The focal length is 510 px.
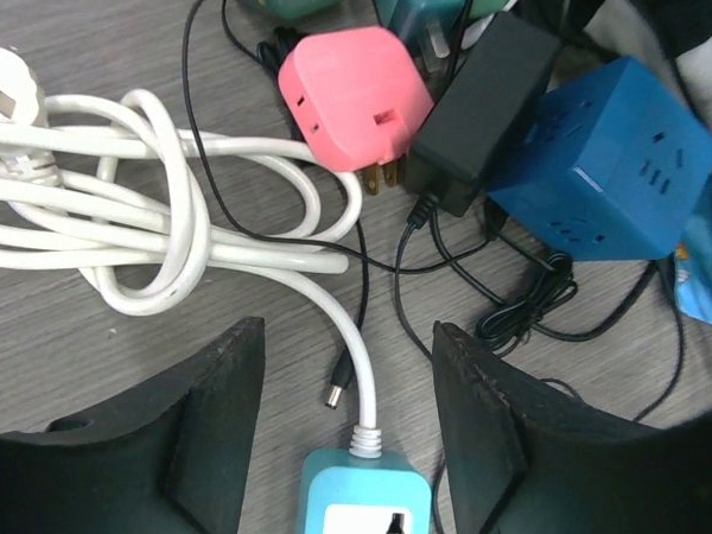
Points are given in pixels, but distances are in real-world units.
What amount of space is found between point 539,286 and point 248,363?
6.32 inches

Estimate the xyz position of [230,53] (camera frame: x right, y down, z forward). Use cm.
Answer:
(-5.8, -9.9, 23.9)

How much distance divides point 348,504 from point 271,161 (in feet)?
0.463

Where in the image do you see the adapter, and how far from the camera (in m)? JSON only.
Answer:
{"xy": [482, 108], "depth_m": 0.195}

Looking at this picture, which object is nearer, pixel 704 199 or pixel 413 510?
pixel 413 510

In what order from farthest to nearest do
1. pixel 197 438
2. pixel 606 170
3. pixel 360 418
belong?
pixel 360 418 > pixel 606 170 > pixel 197 438

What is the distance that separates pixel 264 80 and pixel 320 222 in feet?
0.238

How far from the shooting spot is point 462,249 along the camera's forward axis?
247mm

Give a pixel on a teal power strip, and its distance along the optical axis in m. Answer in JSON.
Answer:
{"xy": [366, 507], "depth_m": 0.194}

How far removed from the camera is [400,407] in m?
0.231

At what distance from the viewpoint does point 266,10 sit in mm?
206

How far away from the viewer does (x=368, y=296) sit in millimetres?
236

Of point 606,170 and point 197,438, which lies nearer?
point 197,438

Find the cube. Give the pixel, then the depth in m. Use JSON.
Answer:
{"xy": [611, 160], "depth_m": 0.190}

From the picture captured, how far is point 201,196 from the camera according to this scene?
184 millimetres

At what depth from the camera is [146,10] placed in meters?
0.235

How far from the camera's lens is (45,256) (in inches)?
7.61

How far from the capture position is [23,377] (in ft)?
0.679

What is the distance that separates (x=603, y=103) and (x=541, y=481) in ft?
0.571

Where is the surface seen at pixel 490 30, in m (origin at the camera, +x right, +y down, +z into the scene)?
(0.053, -0.093, 0.201)
